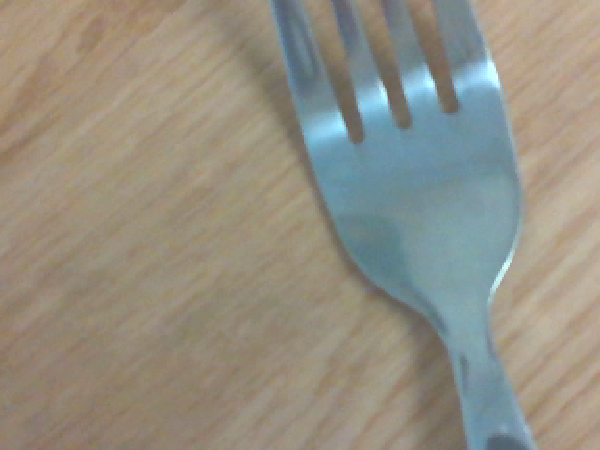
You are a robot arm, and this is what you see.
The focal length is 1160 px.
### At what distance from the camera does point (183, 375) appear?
Roughly 6.3 in.

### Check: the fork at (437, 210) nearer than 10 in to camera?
Yep.

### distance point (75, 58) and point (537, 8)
Roughly 2.6 in.

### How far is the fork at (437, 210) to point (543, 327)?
Roughly 0.8 in.

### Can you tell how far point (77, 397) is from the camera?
Roughly 6.4 in.

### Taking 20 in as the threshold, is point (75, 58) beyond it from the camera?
Nope.

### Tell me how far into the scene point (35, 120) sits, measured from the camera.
Roughly 6.7 in.

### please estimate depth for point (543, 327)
Roughly 6.1 in.

